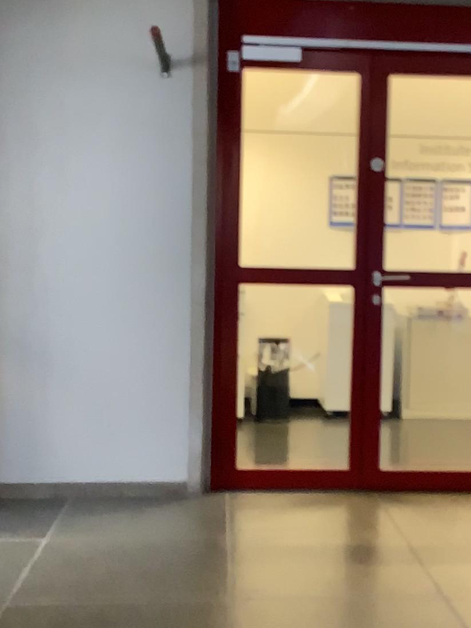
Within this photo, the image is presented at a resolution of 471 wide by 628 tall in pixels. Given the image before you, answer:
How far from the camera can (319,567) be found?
3.27 m

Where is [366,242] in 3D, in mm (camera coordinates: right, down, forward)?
(646, -355, 4415)

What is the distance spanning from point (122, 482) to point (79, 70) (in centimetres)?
193

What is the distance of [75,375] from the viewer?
4.30 metres

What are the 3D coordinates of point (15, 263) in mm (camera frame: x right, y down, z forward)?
(-1017, -235, 4271)

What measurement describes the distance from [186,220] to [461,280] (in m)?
1.39

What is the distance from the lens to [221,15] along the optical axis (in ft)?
13.9

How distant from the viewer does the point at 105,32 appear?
4217mm

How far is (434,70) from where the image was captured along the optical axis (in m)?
4.33

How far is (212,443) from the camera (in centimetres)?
433

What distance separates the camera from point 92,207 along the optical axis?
426cm

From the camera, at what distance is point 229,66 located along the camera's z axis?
168 inches

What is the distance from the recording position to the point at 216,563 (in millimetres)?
3326

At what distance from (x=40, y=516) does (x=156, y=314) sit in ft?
3.41

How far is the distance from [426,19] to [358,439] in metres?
2.07

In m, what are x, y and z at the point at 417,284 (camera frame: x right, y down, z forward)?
(0.89, -0.14, 4.36)
